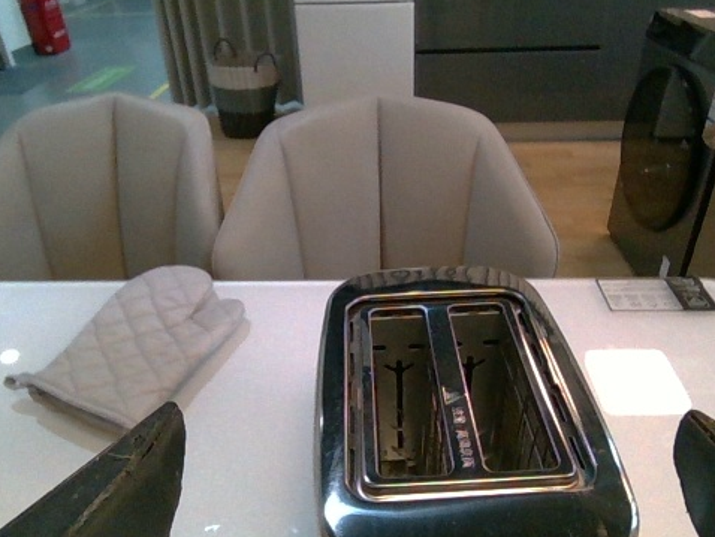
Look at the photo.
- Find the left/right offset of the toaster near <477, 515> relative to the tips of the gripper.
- 3.6 centimetres right
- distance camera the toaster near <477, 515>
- 26.5 centimetres
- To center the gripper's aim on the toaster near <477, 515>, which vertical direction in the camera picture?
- down
